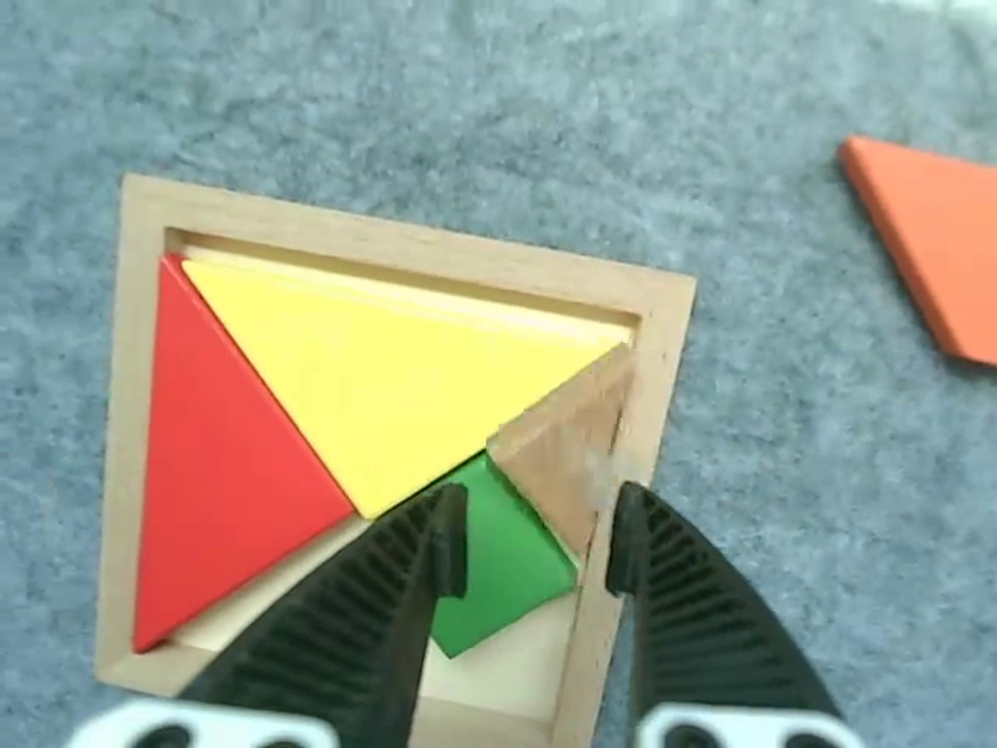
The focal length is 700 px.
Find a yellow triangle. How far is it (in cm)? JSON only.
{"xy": [396, 377], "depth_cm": 15.0}
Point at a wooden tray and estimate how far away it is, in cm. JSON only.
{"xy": [524, 689], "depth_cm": 16.8}
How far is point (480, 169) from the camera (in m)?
0.150
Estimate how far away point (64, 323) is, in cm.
16.4
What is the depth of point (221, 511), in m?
0.159
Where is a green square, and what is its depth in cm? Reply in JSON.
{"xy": [521, 569], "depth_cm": 15.4}
